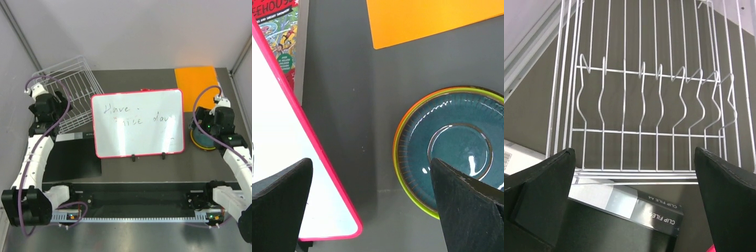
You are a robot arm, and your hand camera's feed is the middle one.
How far are the gripper fingertips from the plates located at (468, 156)? Roughly is fine.
roughly 6 inches
